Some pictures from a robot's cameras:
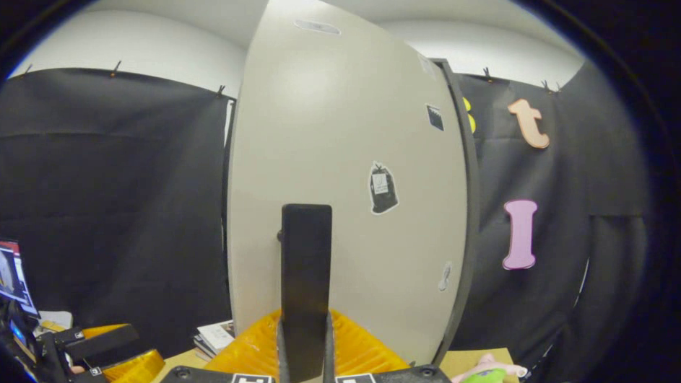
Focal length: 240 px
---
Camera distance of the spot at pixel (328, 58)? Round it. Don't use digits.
twenty-one centimetres

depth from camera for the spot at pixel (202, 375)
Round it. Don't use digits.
five centimetres

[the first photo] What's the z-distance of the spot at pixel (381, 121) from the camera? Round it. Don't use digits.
twenty-four centimetres

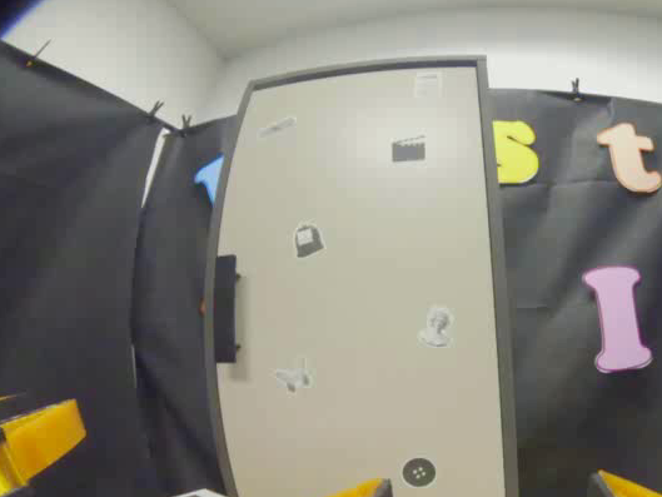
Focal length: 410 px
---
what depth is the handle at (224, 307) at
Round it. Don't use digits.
fifty-two centimetres

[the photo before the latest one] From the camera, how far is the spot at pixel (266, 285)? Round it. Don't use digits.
fourteen centimetres

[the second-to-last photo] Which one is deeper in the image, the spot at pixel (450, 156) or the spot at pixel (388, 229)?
the spot at pixel (450, 156)

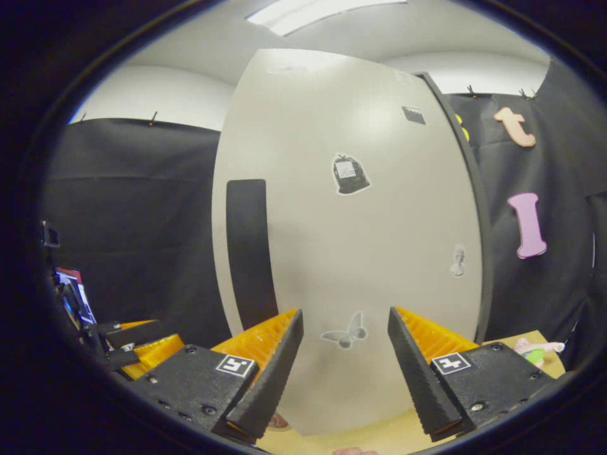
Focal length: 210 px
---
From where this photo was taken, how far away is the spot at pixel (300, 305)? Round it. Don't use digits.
seventeen centimetres

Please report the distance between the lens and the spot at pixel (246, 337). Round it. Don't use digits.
ten centimetres

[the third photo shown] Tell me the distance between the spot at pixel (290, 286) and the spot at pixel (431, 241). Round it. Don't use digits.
sixteen centimetres

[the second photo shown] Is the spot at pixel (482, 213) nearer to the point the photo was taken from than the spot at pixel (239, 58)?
yes

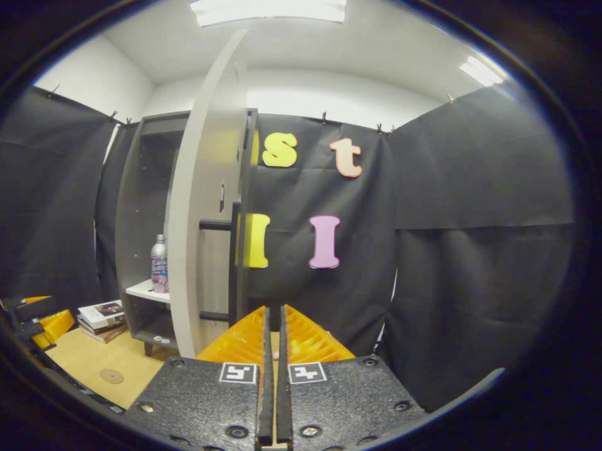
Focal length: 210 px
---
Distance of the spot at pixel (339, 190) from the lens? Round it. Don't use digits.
one hundred twenty-four centimetres

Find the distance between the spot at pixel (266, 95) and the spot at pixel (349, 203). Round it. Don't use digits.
one hundred sixteen centimetres

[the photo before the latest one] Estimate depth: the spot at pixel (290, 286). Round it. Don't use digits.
seventeen centimetres

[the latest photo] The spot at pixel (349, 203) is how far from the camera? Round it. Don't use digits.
one hundred twenty-one centimetres

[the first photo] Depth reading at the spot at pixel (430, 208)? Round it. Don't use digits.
twenty-eight centimetres

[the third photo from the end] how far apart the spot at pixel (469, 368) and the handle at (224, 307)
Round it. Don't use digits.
thirty-two centimetres

